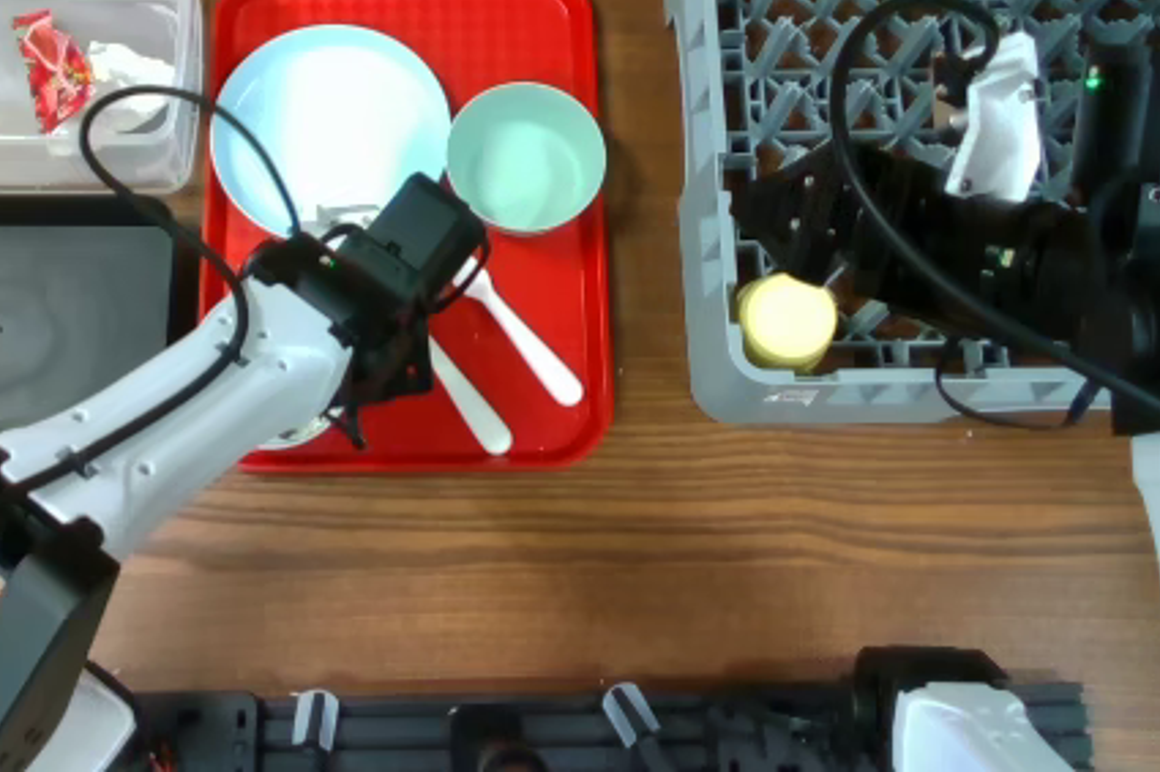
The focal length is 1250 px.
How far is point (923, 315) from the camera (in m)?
0.58
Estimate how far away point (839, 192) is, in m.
0.56
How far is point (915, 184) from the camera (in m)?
0.55
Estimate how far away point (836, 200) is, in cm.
55.8
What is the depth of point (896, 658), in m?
0.70
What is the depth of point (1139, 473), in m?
0.45
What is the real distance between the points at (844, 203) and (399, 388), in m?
0.32
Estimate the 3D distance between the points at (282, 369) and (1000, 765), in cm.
38.9
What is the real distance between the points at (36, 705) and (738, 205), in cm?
39.5
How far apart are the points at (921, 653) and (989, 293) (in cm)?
27.6
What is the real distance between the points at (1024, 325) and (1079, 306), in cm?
7.6
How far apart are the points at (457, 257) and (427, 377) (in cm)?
11.6
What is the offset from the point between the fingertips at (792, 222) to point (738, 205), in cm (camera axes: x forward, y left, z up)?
-3.3, 3.7, 0.7
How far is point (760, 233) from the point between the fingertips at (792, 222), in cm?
6.3
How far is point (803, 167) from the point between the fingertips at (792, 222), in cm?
8.2
